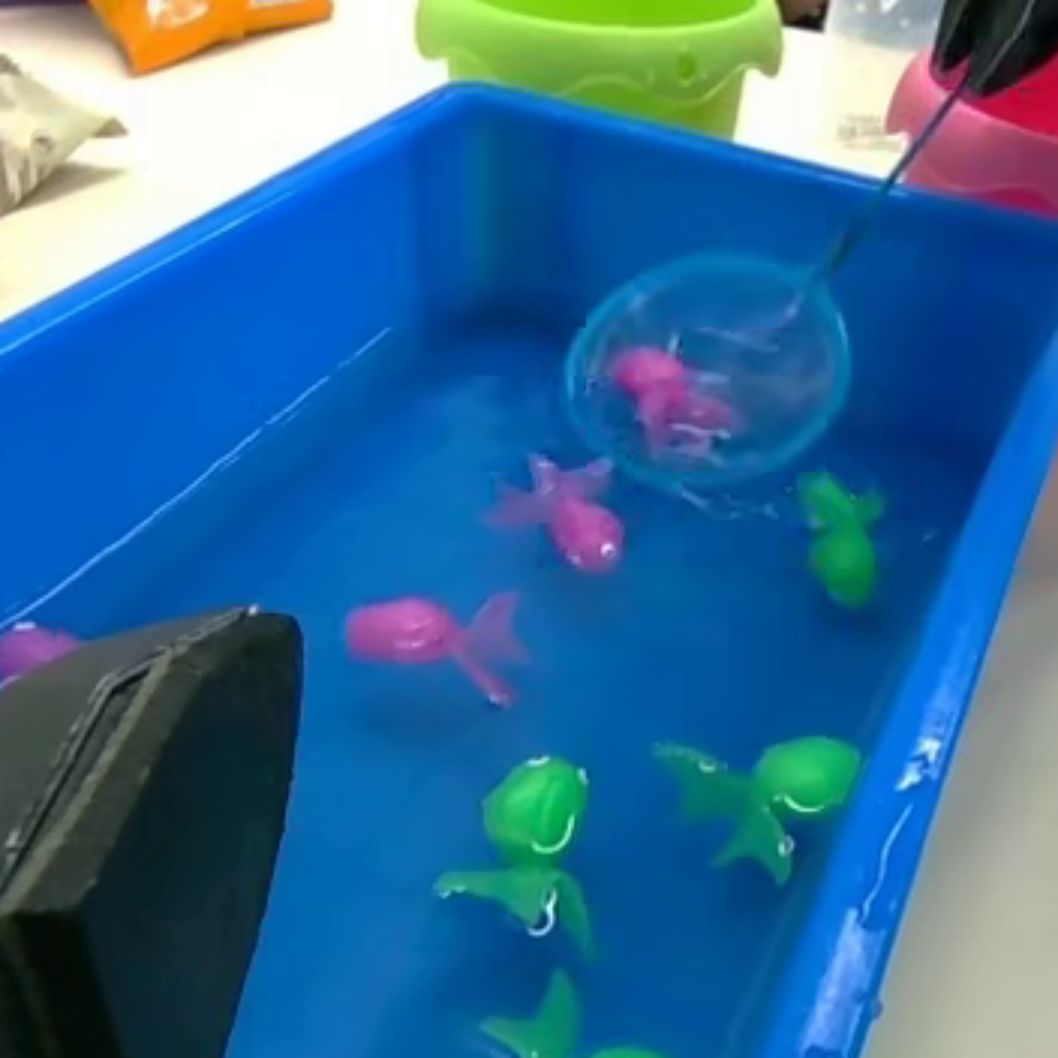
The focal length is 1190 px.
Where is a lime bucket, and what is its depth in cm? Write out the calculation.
Position in the image: (665, 58)
Endpoints: (449, 64), (776, 64)
Apparent span = 776 − 449 = 327 px
Real span ≈ 10.5 cm
Depth = focal length × real span / apparent span = 1190 × 10.5 / 327 = 38.2 cm
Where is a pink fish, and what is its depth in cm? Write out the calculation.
Position in the image: (410, 629)
Endpoints: (357, 657), (522, 648)
Apparent span = √((522 − 357)² + (657 − 648)²) = 165 px
Real span ≈ 3.6 cm
Depth = focal length × real span / apparent span = 1190 × 3.6 / 165 = 26.0 cm
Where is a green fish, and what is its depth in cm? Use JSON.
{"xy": [846, 563], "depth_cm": 28.4}
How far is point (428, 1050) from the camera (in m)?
0.20
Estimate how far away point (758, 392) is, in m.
0.32
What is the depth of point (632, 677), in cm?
26.5
